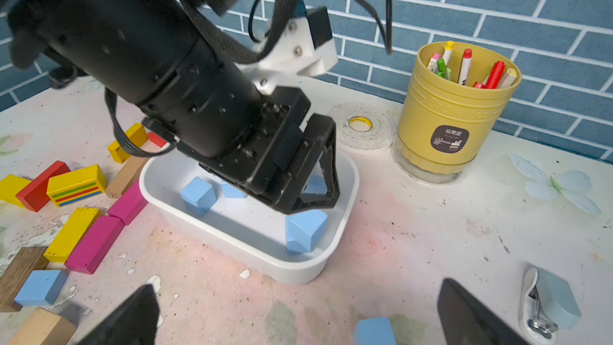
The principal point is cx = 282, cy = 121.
vector from the fingertips to the stapler, camera axes (x right, y down, z forward), in millimeters? Answer: (237, 103, 166)
